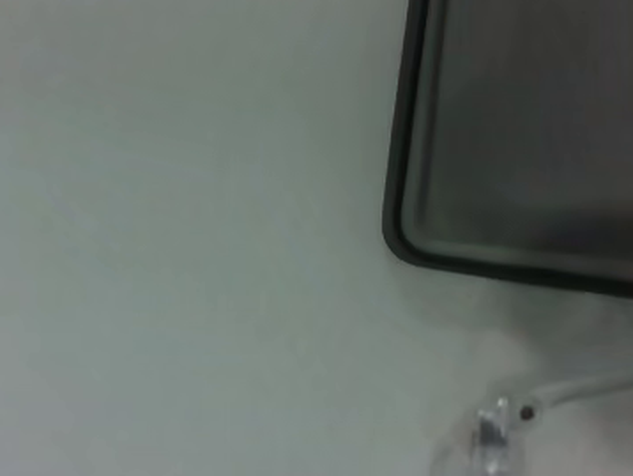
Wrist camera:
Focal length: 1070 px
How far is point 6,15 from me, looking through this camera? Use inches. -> 8.7 in
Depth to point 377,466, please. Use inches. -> 8.7 in
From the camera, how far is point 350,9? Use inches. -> 9.1 in
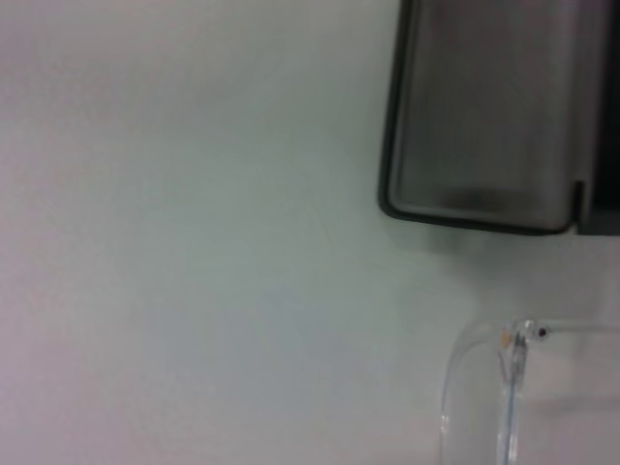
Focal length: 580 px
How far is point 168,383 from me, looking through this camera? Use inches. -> 8.4 in
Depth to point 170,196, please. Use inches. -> 8.6 in
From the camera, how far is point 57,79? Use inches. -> 8.5 in
